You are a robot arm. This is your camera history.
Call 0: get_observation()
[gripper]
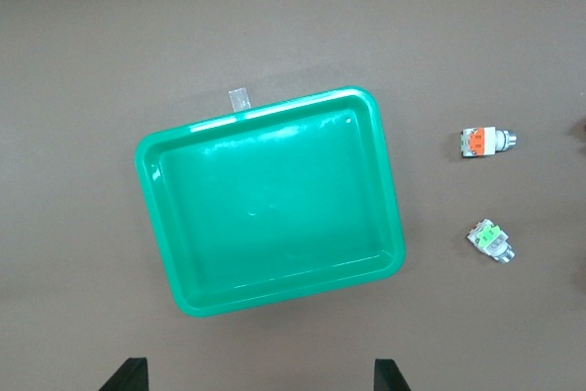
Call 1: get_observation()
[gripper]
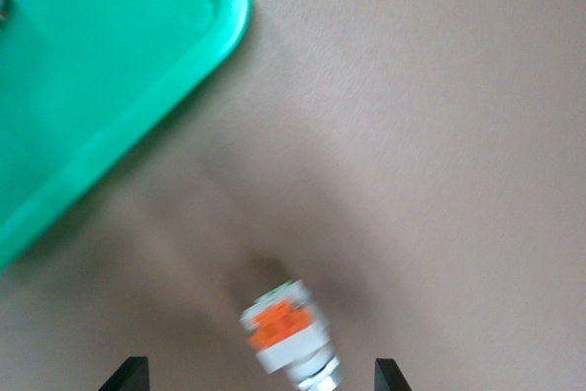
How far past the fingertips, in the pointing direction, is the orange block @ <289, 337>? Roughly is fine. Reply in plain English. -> About 51 mm along the axis.
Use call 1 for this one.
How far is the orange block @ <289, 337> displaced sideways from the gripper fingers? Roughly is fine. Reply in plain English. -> Just about 12 mm to the right.
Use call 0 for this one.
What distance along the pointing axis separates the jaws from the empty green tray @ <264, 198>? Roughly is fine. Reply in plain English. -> It's 387 mm.
